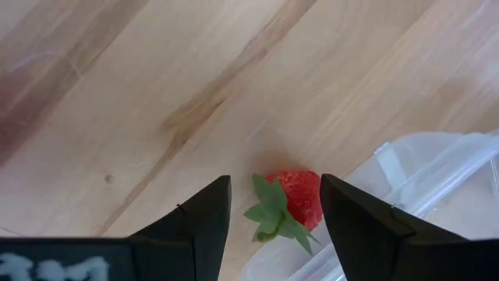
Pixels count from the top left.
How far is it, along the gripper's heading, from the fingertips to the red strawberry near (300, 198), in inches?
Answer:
0.6
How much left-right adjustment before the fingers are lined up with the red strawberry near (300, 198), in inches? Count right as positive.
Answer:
0.6
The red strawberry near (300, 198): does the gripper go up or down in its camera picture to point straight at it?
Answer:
down
